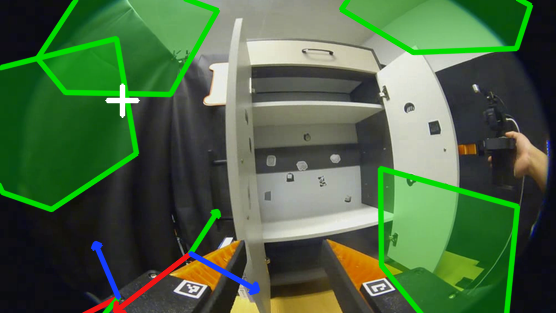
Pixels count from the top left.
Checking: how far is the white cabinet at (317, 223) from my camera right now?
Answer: Its depth is about 55.2 cm.
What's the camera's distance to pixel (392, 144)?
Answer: I'd say 50.3 cm.
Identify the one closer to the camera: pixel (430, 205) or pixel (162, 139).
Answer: Pixel (430, 205) is the nearer one.
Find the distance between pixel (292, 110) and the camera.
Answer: Pixel (292, 110) sits about 57.0 cm away.
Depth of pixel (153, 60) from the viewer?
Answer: Around 57.9 cm.
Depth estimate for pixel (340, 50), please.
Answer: 52.9 cm from the camera.
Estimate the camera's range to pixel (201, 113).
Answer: 84.6 cm.
